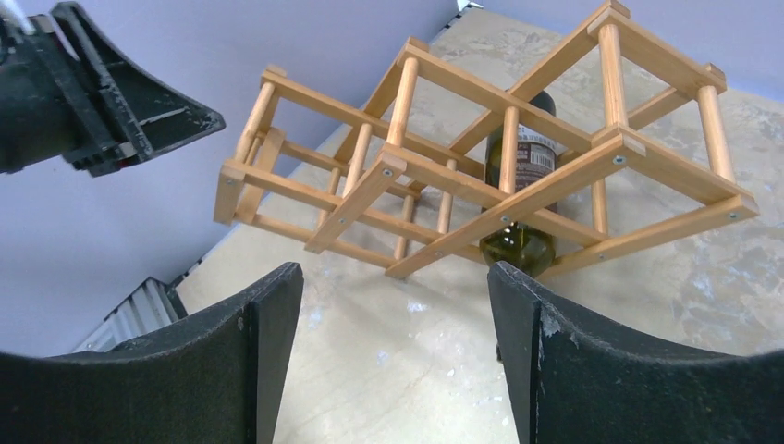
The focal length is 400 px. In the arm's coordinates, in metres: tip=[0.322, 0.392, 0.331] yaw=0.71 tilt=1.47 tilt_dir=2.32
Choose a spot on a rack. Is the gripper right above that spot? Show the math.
Rack: at (554, 184)
Spot straight below the gripper: (505, 402)
Error right in the picture ≈ 0.073 m
Error up in the picture ≈ 0.102 m
Picture right, in the arm's axes = (cos(yaw), sin(yaw)) = (cos(0.71), sin(0.71)) = (0.758, 0.652)
Picture up, in the arm's axes = (-sin(yaw), cos(yaw)) = (-0.652, 0.758)
Move = error right × picture right + error up × picture up = 0.073 × (0.758, 0.652) + 0.102 × (-0.652, 0.758) = (-0.011, 0.125) m
New position = tip + move = (0.322, 0.392) + (-0.011, 0.125) = (0.311, 0.517) m
Distance to move = √((-0.011)² + 0.125²) = 0.125 m
Lined up (within 0.02 m)? 0.125 ≥ 0.02, so no
